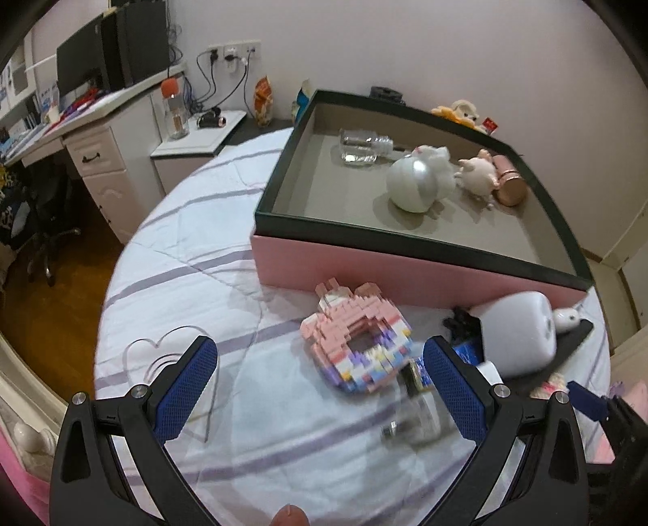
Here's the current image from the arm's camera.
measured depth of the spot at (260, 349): 5.2 in
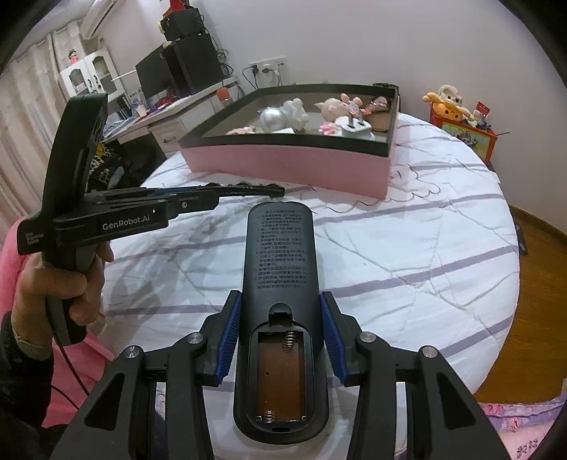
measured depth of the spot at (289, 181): 9.3 in
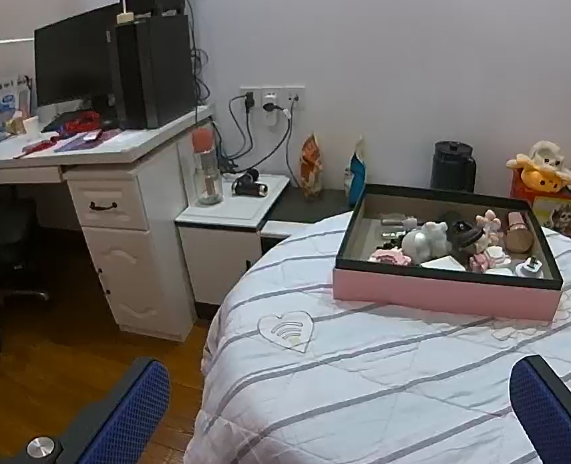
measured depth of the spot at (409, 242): 21.3 in
